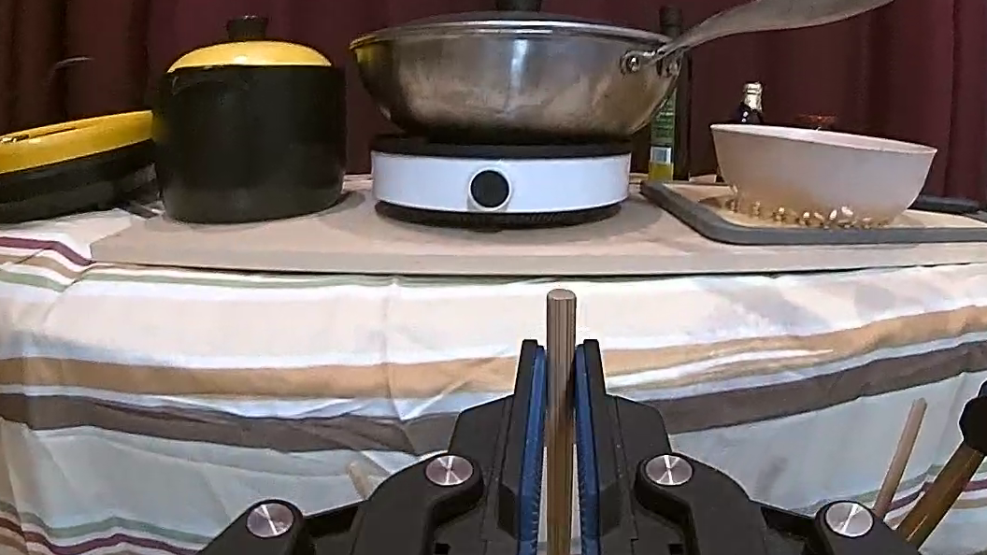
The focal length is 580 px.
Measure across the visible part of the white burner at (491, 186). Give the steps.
Physical size ≈ 23.4 cm
Endpoints: (372, 184), (628, 189)
Apparent size = √((628 − 372)² + (189 − 184)²) = 256 px
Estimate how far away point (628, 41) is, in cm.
43.4
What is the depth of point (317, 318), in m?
0.37
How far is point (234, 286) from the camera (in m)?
0.39
